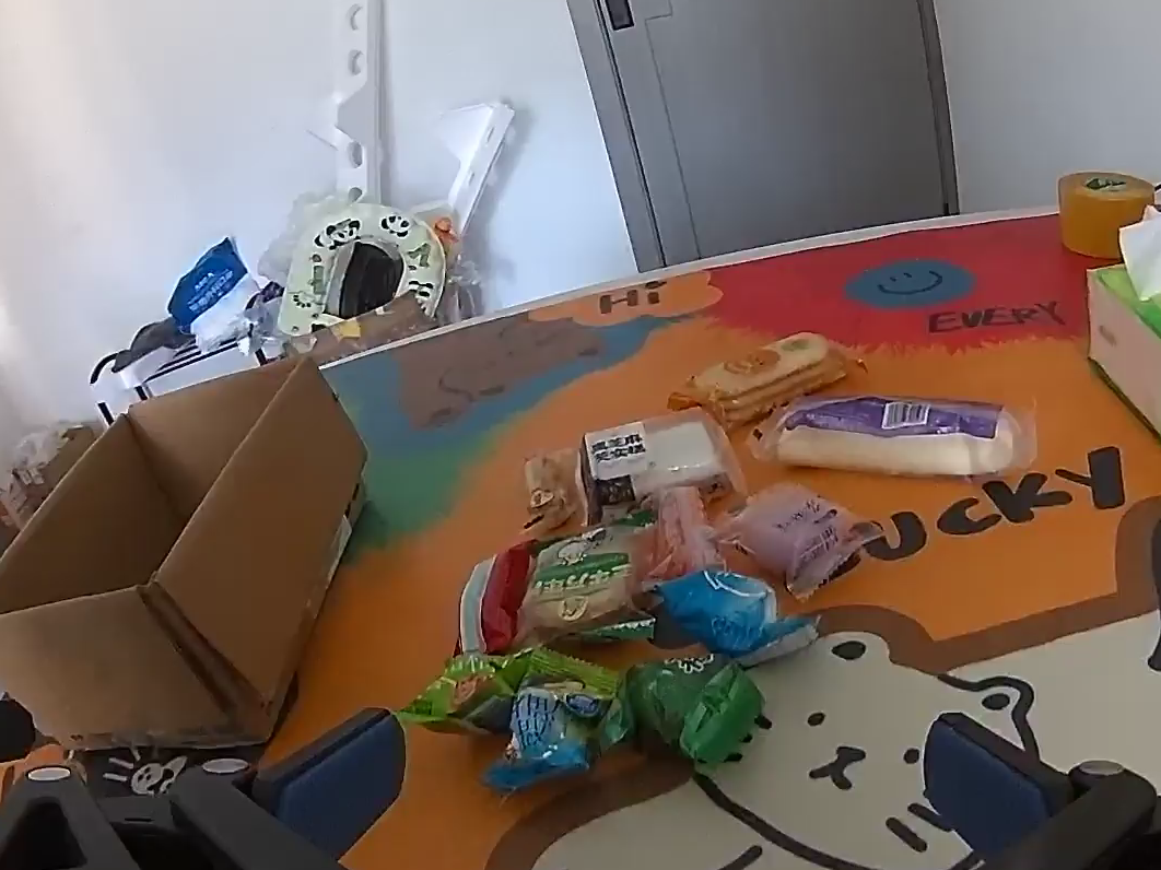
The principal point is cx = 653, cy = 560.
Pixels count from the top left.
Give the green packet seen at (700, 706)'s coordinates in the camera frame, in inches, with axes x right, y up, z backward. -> (0.5, -2.3, -10.2)
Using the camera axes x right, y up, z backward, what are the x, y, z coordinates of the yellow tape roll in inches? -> (12.9, 9.4, -20.1)
